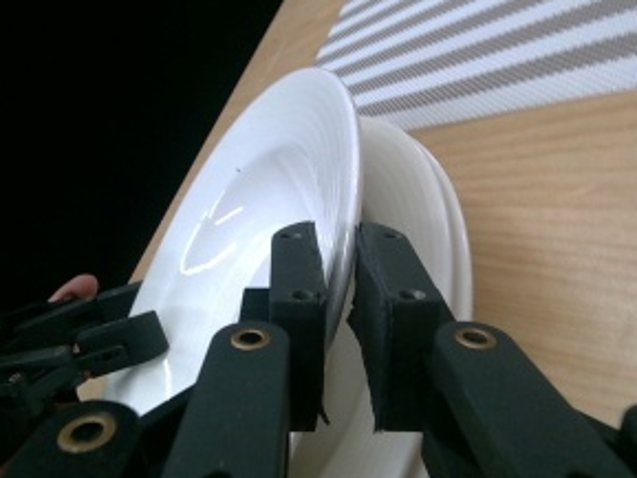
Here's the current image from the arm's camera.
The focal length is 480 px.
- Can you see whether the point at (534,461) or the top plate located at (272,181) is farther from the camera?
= top plate located at (272,181)
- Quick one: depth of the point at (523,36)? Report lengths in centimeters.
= 21.4
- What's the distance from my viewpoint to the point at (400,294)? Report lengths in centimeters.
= 7.8
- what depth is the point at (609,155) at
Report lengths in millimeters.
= 157
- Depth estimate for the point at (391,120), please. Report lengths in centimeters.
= 26.3
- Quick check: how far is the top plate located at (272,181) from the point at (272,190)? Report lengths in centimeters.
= 0.4
